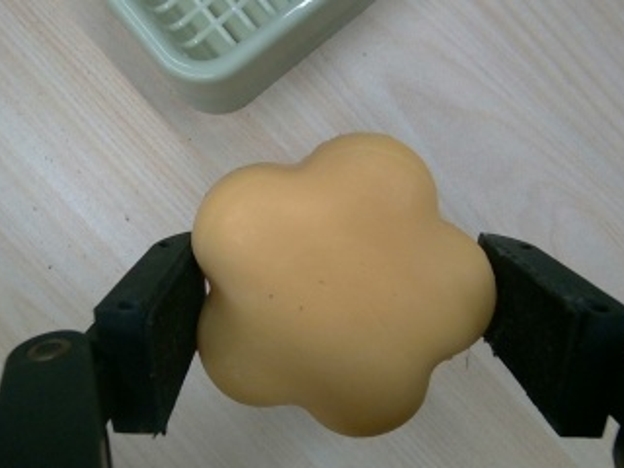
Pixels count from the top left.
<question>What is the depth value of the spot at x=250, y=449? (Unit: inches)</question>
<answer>Looking through the camera, the spot at x=250, y=449 is about 6.9 in away.</answer>
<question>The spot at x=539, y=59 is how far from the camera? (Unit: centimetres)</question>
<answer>The spot at x=539, y=59 sits 18.4 cm from the camera.</answer>
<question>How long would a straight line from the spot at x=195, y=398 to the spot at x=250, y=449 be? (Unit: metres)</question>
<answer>Straight-line distance, the spot at x=195, y=398 to the spot at x=250, y=449: 0.031 m.</answer>
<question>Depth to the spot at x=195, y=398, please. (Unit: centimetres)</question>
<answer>From where the picture was taken, the spot at x=195, y=398 is about 17.5 cm away.</answer>
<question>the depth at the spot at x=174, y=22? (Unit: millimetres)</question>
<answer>From where the picture was taken, the spot at x=174, y=22 is about 161 mm away.</answer>
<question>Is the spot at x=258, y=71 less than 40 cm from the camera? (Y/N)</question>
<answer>Y</answer>
